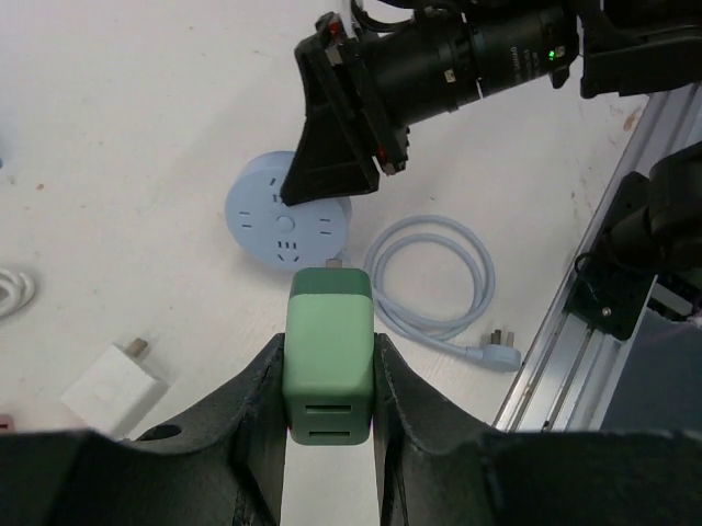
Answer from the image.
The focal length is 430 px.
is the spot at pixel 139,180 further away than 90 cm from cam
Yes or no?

No.

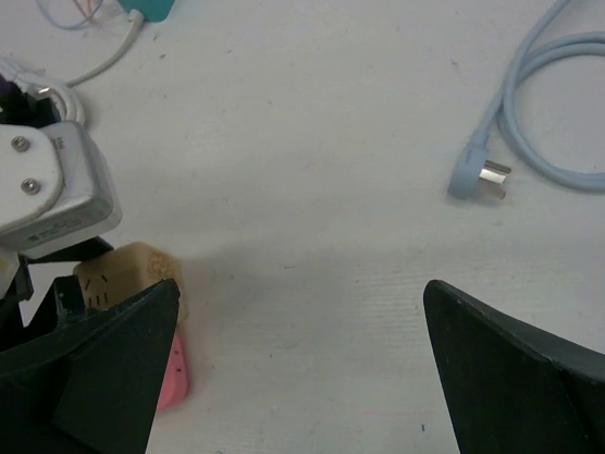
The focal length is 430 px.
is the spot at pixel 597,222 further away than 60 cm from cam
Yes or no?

No.

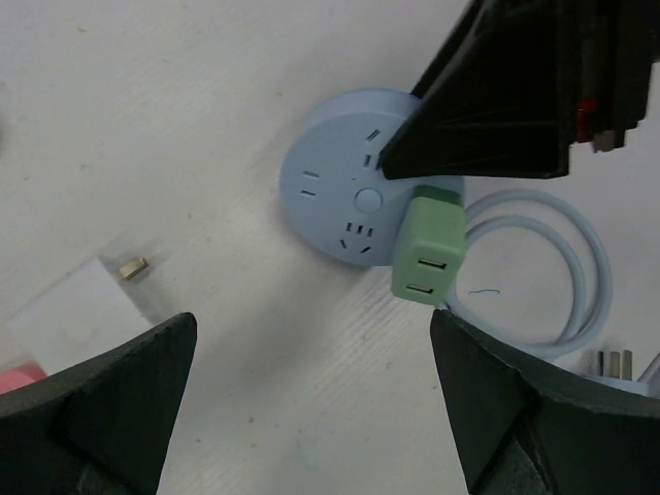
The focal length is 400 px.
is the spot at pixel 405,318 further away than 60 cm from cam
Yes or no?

No.

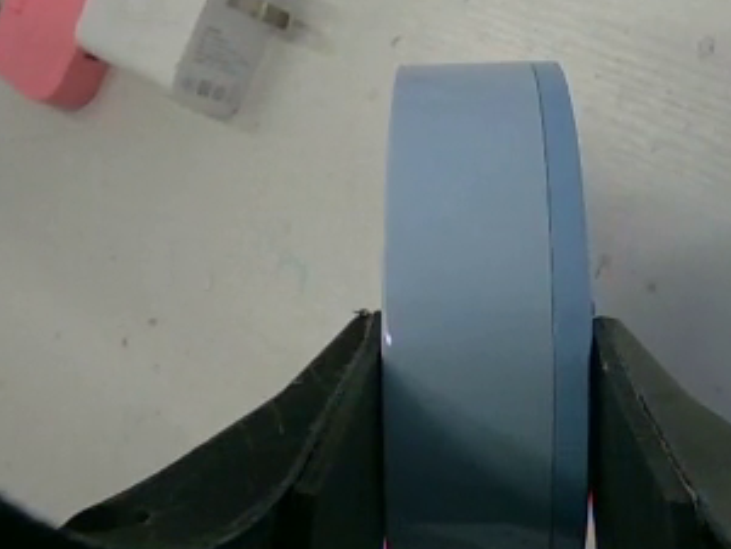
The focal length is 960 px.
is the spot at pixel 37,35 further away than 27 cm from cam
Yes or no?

Yes.

